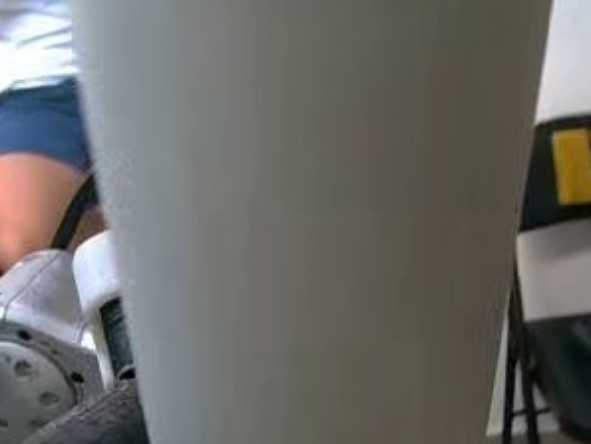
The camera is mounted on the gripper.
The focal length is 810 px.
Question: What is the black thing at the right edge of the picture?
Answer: A folding chair

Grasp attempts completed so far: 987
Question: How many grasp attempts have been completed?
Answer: 987 grasp attempts

Question: What depth does the camera see the surface at [104, 184] at?
Answer: The surface at [104, 184] sits about 6.7 cm away.

Question: How far is the leg at [329, 227] from me, looking through this camera?
Answer: Somewhere near 6.0 cm.

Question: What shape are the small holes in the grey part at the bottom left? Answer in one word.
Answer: Round

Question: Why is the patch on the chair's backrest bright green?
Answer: The patch on the chair's backrest is actually yellow, not green.

